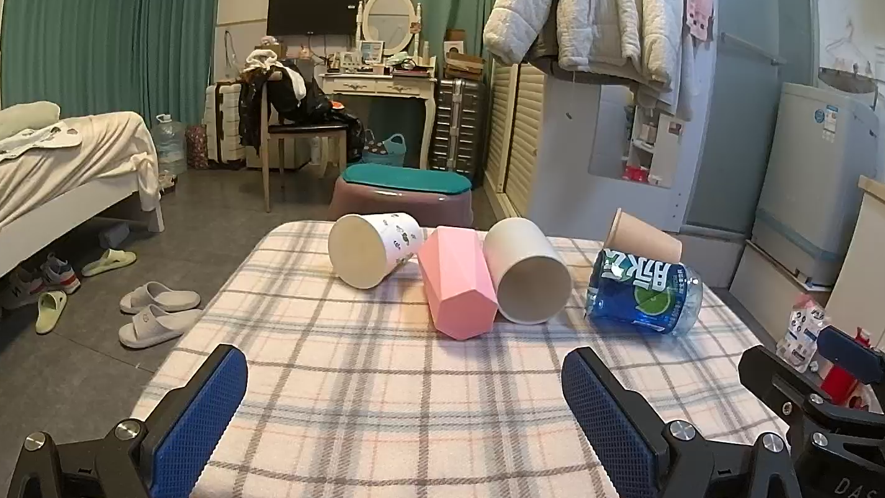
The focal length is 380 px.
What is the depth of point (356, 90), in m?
2.26
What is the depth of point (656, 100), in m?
1.06
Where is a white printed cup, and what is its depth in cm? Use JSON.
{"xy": [373, 248], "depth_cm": 34.5}
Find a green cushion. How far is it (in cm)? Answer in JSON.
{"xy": [403, 181], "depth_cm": 87.6}
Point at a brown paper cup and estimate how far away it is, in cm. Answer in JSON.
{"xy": [641, 238], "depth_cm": 34.9}
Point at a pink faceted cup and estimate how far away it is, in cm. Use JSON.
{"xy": [457, 290], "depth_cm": 28.6}
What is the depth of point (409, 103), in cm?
240.6
